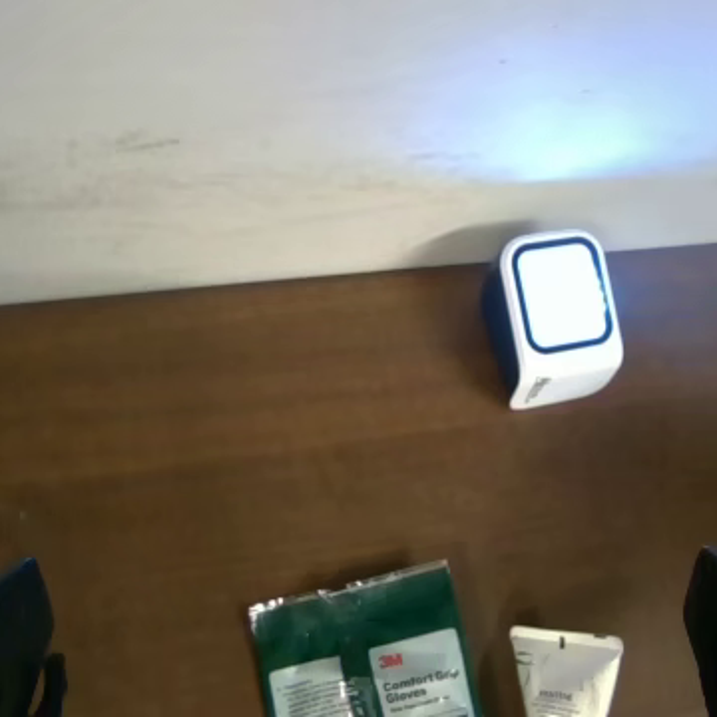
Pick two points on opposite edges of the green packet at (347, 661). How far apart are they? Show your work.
Real size ~ 14.0 cm
Opposite edges: (262, 679), (465, 637)
Size in pixels = sqrt((465 - 262)**2 + (679 - 637)**2) = 207 px
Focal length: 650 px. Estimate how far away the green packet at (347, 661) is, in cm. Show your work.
Distance from the camera = focal length * real size / size in pixels = 650 * 14.0 / 207 = 44.0 cm
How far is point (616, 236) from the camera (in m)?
0.59
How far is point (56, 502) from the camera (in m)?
0.47
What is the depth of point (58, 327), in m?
0.52
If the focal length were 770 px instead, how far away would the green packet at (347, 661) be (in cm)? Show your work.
Distance from the camera = focal length * real size / size in pixels = 770 * 14.0 / 207 = 52.1 cm
